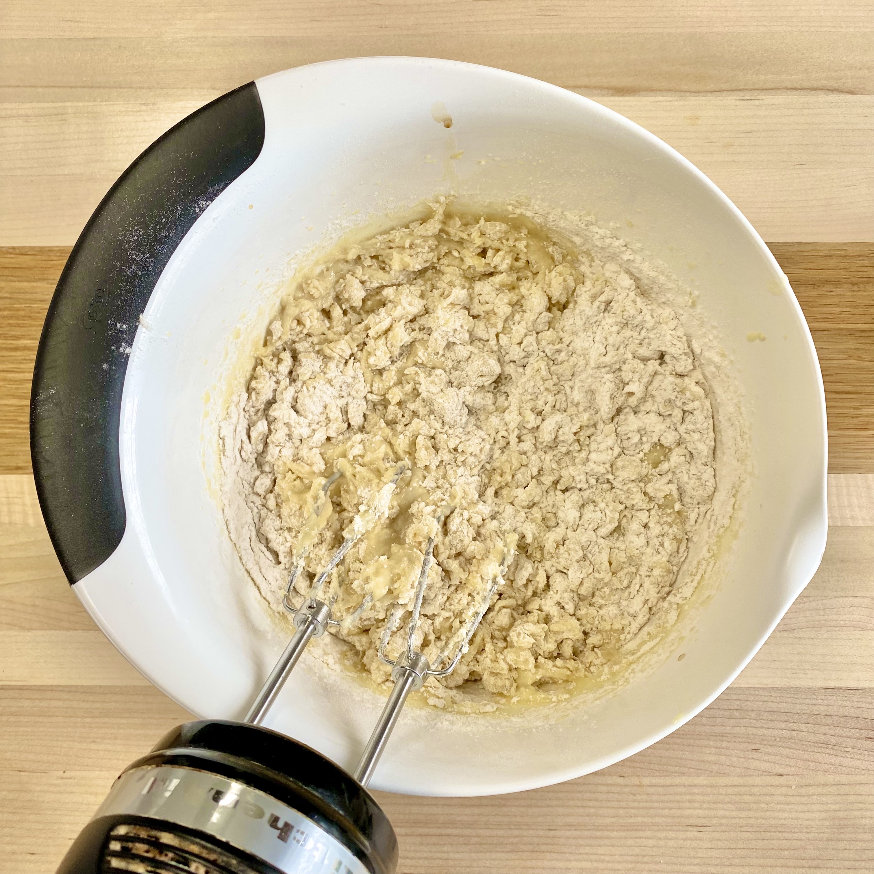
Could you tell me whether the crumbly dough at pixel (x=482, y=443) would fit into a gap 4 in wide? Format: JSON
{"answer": false}
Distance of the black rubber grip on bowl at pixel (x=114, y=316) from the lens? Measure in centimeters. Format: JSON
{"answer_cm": 31.2}
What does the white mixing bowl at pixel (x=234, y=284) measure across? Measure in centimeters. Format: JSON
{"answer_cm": 29.6}
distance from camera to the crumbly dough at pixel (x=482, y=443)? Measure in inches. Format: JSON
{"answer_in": 14.7}
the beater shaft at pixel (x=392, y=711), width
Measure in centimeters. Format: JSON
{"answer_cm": 0.7}
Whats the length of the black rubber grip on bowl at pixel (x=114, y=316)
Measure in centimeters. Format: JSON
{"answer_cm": 18.0}
